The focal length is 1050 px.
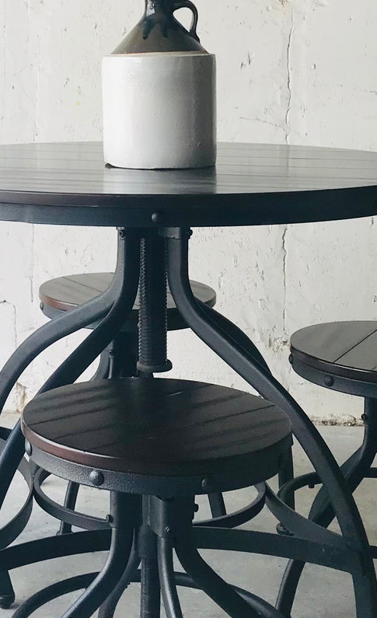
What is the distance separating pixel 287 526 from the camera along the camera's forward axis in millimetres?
2016

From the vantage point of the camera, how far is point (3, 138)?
131 inches

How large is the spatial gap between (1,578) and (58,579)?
15cm

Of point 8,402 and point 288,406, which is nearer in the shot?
point 288,406

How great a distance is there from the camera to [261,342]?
3381mm

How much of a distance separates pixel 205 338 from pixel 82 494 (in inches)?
39.2

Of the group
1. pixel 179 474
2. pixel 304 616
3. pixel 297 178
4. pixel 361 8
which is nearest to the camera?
pixel 179 474

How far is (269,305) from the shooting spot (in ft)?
11.0

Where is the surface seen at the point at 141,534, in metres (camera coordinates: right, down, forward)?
(-0.08, 0.36, 1.74)

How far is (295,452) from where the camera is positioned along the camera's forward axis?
3.23m

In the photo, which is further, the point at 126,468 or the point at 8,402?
the point at 8,402

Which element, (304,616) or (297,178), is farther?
(304,616)

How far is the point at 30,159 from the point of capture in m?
2.07

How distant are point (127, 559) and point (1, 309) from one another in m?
1.80

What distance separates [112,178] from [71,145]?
0.85 meters

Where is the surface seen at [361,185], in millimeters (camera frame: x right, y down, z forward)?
(268, -192, 1640)

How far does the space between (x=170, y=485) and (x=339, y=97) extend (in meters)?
2.05

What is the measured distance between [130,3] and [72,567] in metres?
1.74

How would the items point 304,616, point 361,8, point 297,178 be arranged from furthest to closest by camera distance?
point 361,8
point 304,616
point 297,178

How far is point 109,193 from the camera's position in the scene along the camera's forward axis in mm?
1490

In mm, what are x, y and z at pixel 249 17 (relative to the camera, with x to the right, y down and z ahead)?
(188, -898, 3195)

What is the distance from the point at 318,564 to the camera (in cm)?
211

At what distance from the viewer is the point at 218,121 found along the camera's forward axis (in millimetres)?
3272
